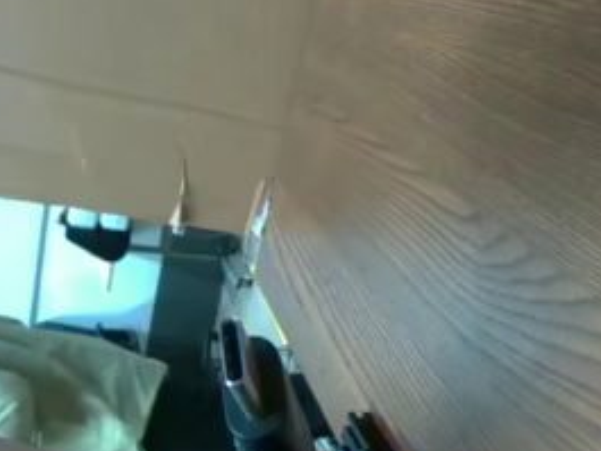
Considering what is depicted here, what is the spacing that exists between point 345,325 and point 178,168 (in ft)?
1.150

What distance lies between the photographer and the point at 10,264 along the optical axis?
10.296ft

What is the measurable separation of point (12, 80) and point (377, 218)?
1.519 ft

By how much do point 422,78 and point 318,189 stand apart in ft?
0.708

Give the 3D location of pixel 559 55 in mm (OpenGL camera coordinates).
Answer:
(154, 101, -437)

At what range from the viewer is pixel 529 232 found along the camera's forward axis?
440mm

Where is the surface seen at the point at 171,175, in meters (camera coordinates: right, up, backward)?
(-0.158, 0.061, -0.909)

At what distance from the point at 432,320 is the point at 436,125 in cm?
14.8

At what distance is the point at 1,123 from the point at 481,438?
0.646 meters

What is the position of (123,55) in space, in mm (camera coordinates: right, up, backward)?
(-202, 194, -849)

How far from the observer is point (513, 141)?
468mm

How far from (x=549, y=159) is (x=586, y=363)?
0.401 ft

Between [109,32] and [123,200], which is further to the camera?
[123,200]

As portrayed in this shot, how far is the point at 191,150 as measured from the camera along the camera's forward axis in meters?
0.905

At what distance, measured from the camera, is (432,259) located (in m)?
0.540

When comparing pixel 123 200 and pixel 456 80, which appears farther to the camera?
pixel 123 200

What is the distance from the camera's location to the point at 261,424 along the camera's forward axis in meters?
0.084

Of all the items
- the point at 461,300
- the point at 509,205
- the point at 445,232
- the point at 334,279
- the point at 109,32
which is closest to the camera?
the point at 509,205

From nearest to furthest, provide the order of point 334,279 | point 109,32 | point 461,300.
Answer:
point 461,300
point 334,279
point 109,32

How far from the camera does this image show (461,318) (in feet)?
1.610

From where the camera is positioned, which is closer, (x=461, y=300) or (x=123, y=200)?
(x=461, y=300)

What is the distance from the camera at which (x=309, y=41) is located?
87.1 centimetres

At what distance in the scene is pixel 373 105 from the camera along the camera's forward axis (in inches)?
26.62
